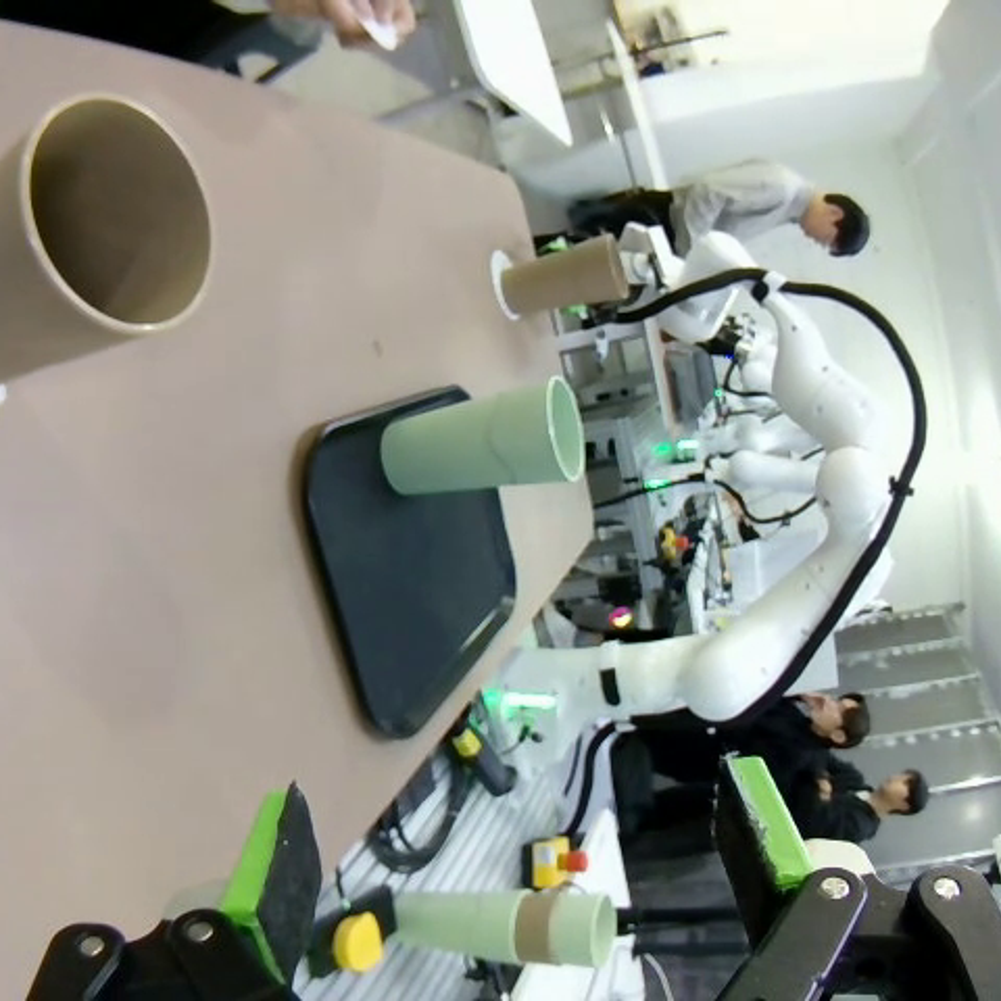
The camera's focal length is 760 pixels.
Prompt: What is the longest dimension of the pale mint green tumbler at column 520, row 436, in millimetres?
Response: 172

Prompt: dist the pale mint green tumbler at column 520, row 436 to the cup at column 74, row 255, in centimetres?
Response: 37.6

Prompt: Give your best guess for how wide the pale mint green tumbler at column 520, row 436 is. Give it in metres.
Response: 0.071

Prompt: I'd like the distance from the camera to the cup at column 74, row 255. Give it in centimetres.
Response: 27.1

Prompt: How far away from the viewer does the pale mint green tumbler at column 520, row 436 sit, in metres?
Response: 0.585

